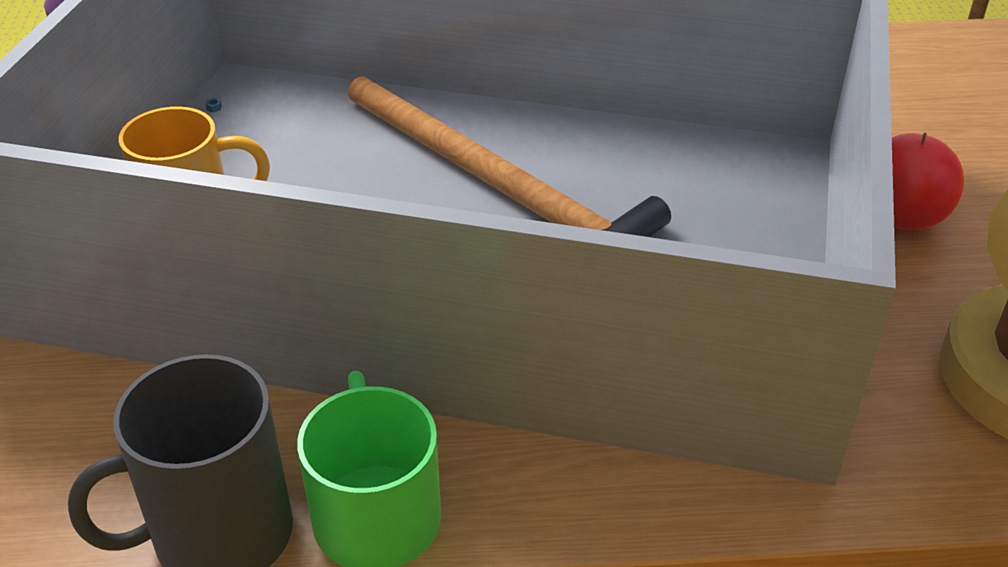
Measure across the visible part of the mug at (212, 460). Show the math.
Physical size ≈ 9.9 cm
Opposite edges: (98, 460), (281, 460)
Size in the image = 281 - 98 = 183 px
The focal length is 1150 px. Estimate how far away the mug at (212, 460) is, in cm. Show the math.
Distance = focal length × physical size / size in the image = 1150 × 9.9 / 183 = 62.2 cm
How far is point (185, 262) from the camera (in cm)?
73.9
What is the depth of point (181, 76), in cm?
103.4
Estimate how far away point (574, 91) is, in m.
1.04
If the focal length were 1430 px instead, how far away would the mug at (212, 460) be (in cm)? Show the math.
Distance = focal length × physical size / size in the image = 1430 × 9.9 / 183 = 77.4 cm
